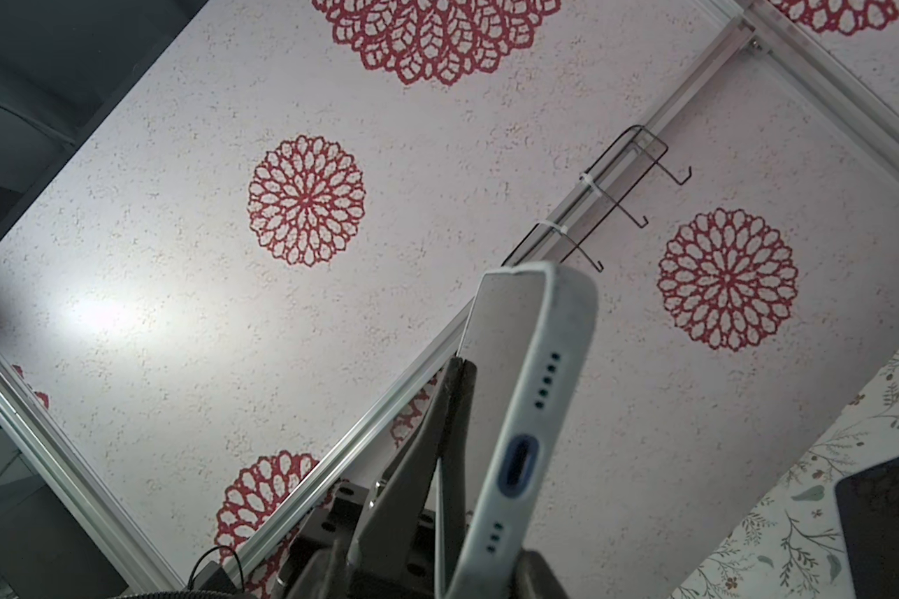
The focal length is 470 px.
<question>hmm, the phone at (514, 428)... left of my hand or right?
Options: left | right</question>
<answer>right</answer>
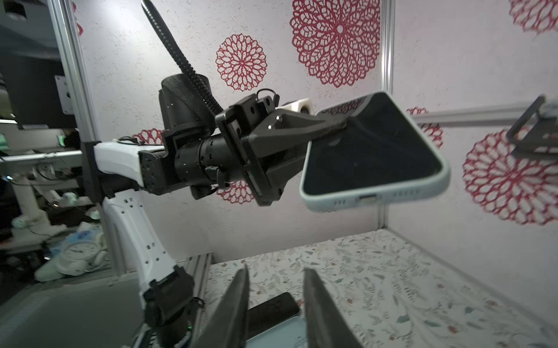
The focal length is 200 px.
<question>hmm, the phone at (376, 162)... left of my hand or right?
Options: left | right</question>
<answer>right</answer>
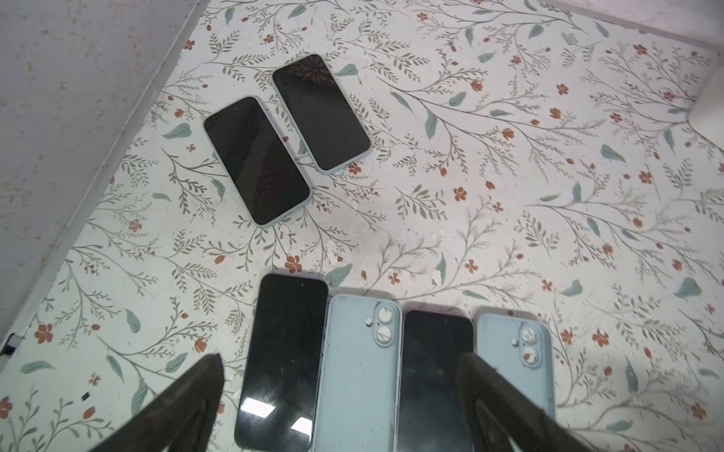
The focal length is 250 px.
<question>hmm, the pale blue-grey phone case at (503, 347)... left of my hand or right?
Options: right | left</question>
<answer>right</answer>
